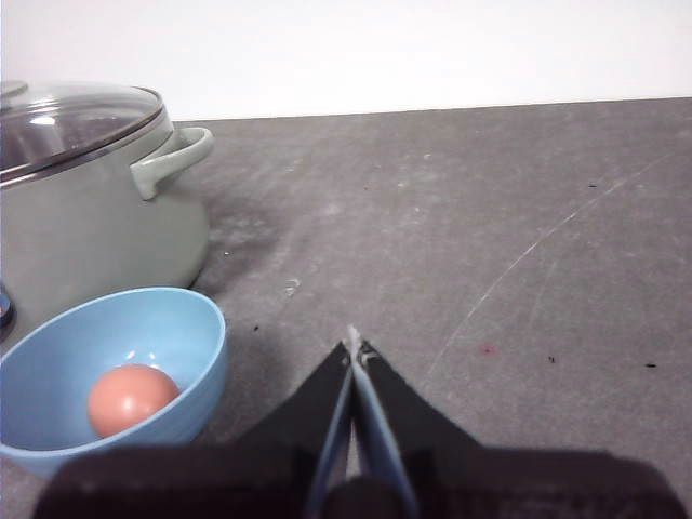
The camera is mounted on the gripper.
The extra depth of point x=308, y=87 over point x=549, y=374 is 50 cm.
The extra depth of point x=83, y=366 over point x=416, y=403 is 20 cm.
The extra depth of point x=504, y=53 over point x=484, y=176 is 17 cm.
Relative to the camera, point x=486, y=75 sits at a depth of 71 cm.
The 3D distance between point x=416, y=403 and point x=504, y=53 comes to 70 cm.
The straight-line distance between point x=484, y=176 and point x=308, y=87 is 39 cm.
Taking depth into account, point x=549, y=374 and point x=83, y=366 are 27 cm apart.
